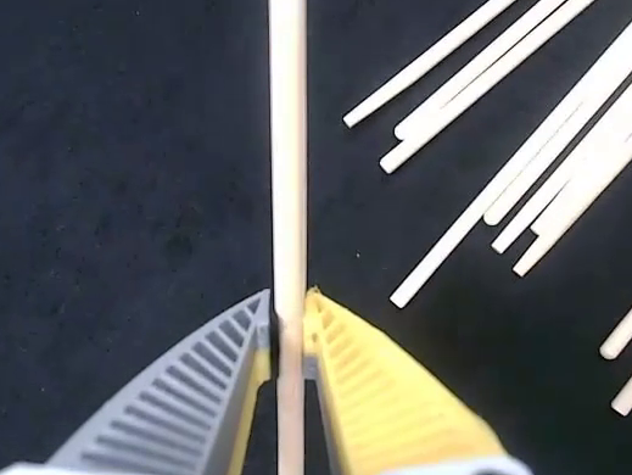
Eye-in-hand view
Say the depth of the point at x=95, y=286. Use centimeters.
20.4 centimeters
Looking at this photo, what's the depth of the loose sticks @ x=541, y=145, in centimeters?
19.4 centimeters
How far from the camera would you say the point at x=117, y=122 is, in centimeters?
20.2 centimeters
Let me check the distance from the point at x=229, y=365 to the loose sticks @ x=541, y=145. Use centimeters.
14.1 centimeters
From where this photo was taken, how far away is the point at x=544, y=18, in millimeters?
194 millimeters
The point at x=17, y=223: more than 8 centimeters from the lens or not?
yes
